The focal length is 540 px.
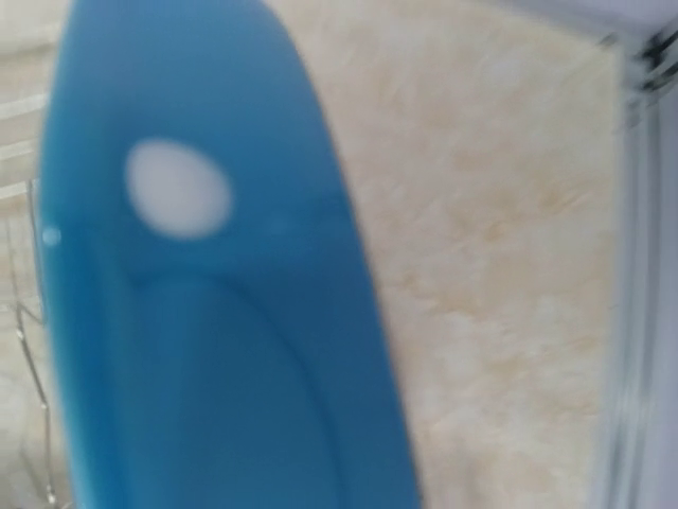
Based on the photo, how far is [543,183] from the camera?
1.071ft

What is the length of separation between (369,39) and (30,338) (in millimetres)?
271

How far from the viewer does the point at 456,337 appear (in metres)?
0.297

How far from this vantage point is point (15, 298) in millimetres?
271

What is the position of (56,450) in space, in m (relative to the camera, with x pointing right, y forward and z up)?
(-0.146, 0.256, -0.103)

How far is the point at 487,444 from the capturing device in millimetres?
285

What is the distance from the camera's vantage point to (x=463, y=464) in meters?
0.281

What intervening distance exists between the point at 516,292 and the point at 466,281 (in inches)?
1.25

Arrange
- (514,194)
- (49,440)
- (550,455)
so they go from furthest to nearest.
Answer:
(514,194)
(550,455)
(49,440)

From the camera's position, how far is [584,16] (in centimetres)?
38.0

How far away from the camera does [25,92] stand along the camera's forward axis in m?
0.299

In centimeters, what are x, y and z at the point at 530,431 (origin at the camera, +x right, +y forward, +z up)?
(11.2, 28.9, -10.0)

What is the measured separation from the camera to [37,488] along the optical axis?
0.819 ft

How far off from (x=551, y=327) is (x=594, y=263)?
53 millimetres

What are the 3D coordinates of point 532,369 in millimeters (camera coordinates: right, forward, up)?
(115, 298, -66)

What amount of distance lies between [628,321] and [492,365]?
0.108 m

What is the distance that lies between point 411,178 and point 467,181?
3.5cm

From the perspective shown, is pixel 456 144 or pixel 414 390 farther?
pixel 456 144

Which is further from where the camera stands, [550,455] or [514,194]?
[514,194]

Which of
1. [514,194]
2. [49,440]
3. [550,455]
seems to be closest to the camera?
[49,440]

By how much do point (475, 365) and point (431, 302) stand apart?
0.043 meters

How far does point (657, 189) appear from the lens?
1.198 ft

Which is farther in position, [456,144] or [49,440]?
[456,144]
